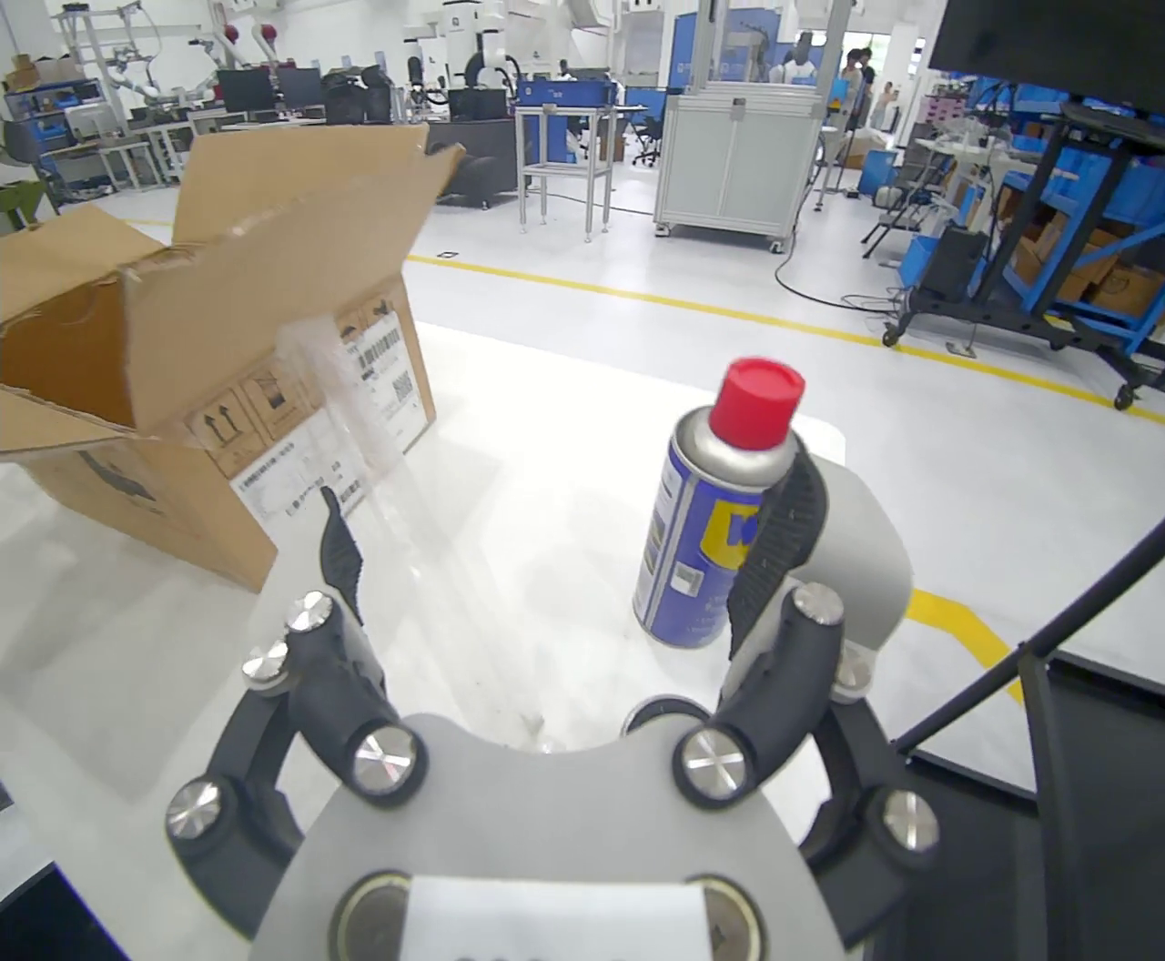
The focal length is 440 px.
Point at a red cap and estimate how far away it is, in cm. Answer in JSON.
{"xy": [762, 391], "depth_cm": 17.5}
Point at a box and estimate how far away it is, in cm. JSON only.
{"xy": [147, 401], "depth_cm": 20.2}
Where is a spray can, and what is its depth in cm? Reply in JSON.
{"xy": [734, 449], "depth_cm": 19.1}
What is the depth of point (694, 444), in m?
0.201
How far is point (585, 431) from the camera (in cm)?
46.1
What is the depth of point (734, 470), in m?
0.189
